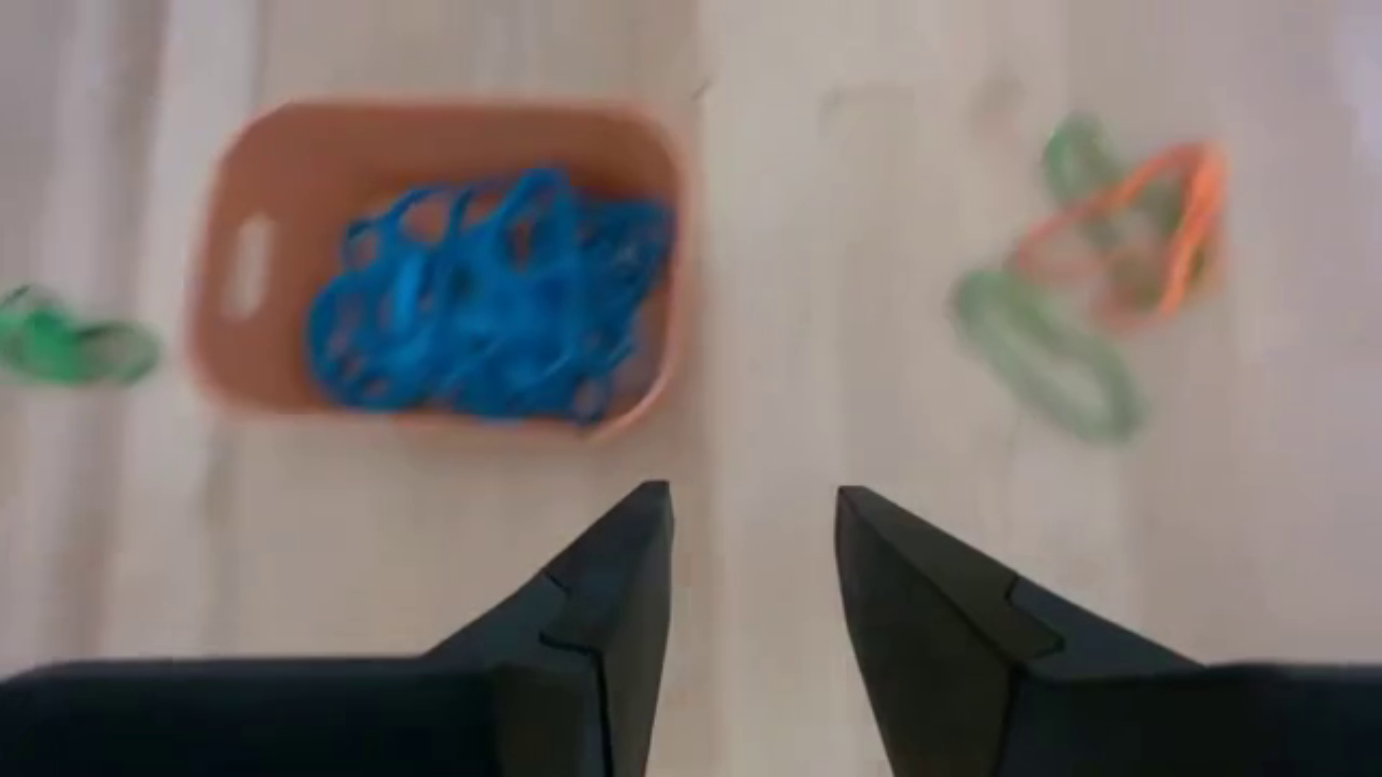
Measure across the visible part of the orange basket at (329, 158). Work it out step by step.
Physical span ~ 10.6 cm
Edge pixels: (430, 424), (451, 103)
Span in pixels = sqrt((451 - 430)**2 + (424 - 103)**2) = 322 px
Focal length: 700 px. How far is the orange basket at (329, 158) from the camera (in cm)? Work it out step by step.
Distance from the camera = focal length * physical span / span in pixels = 700 * 10.6 / 322 = 23.0 cm
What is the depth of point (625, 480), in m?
0.25
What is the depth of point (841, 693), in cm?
23.5
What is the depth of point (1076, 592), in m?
0.23
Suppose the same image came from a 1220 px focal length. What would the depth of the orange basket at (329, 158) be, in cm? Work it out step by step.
Distance from the camera = focal length * physical span / span in pixels = 1220 * 10.6 / 322 = 40.2 cm
